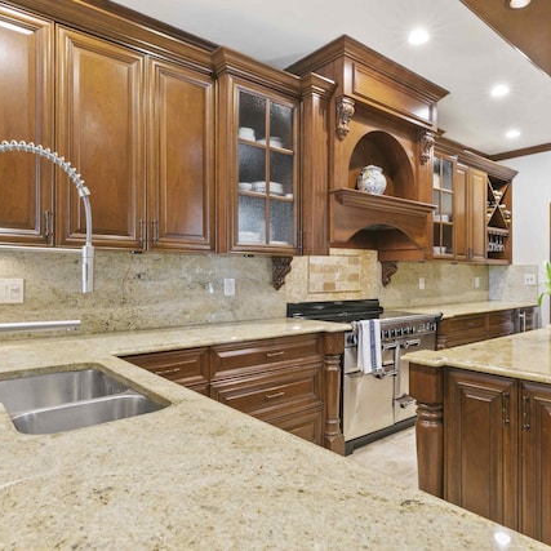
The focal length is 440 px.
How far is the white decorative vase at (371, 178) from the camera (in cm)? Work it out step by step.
Opposite edges: (372, 164), (372, 194)
Real span: about 21.7 cm
Apparent span = 194 - 164 = 30 px
Depth = focal length * real span / apparent span = 440 * 21.7 / 30 = 318.3 cm
